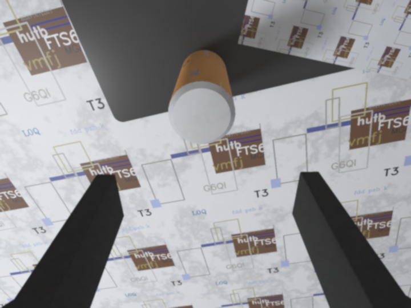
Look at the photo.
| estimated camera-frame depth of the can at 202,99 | 0.205 m |
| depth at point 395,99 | 0.345 m |
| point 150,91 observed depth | 0.339 m |
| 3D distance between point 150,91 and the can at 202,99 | 0.154 m |
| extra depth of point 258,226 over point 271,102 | 0.112 m |
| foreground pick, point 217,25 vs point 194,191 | point 217,25 |
